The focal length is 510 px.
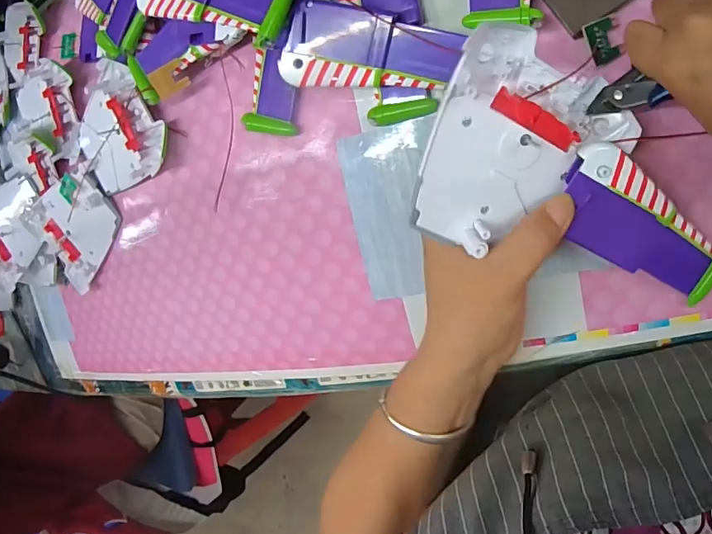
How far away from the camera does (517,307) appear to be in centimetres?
24.1

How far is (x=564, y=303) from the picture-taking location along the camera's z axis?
0.296 metres

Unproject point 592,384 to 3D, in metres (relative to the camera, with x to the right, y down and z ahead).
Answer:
(0.135, 0.071, 0.269)

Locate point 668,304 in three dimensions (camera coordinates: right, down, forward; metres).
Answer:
(0.189, 0.026, 0.267)

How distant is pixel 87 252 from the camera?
44.9 cm

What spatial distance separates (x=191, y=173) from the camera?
38.4 cm

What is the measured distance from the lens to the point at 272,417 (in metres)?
1.085

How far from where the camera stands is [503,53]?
0.714ft

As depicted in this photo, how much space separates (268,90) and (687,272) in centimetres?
29.3

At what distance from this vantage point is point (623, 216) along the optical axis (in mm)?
236

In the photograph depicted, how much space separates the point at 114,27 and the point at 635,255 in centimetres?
40.9

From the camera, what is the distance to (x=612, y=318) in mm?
285

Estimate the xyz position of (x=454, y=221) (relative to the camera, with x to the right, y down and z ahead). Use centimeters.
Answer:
(4.8, -2.2, 24.5)

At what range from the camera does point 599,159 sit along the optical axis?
0.224m

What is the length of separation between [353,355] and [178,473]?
0.708 metres
